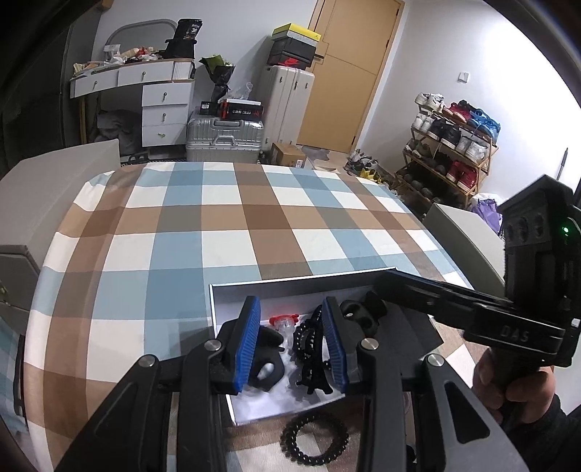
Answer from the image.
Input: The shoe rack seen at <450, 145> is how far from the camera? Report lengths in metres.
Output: 1.06 m, roughly.
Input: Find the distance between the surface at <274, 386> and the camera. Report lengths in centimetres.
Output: Depth: 16 cm.
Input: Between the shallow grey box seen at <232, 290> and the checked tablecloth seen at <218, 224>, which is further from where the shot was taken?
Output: I think the checked tablecloth.
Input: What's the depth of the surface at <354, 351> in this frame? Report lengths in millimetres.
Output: Somewhere near 75 mm.
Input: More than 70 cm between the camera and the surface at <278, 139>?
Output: yep
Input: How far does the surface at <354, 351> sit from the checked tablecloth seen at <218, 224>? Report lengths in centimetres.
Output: My estimate is 26 cm.
